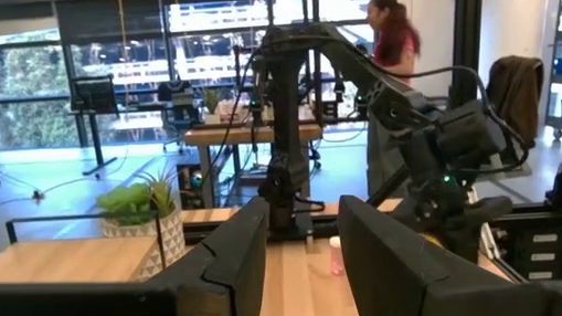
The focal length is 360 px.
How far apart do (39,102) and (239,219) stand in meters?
5.010

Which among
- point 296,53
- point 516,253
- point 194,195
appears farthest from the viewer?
point 194,195

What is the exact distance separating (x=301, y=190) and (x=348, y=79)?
0.297 meters

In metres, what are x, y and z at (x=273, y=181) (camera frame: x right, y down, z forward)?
(-0.016, 0.047, 0.718)

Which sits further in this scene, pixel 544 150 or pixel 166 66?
pixel 166 66

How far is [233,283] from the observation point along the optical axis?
0.198ft

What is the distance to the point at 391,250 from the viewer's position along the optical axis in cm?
7.2

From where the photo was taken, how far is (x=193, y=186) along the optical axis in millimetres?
2550

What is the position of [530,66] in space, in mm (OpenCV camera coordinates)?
(1457, -534, 2113)

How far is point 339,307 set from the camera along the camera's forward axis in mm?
543

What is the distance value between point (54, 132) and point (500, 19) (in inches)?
198.50

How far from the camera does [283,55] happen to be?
0.624 m

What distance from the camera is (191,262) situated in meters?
0.066

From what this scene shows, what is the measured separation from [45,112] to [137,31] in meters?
1.480

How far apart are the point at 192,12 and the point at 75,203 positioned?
238.8cm

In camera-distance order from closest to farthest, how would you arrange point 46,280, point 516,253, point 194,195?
1. point 46,280
2. point 516,253
3. point 194,195

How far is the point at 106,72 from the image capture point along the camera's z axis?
4063 mm

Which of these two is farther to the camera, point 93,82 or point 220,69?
point 220,69

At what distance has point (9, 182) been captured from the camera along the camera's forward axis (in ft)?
11.853

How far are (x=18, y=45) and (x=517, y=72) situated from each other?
16.101 feet

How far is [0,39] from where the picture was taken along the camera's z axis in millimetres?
3969

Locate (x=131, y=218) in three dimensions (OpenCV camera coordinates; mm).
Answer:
(-241, 97, 571)

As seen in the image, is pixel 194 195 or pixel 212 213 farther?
pixel 194 195
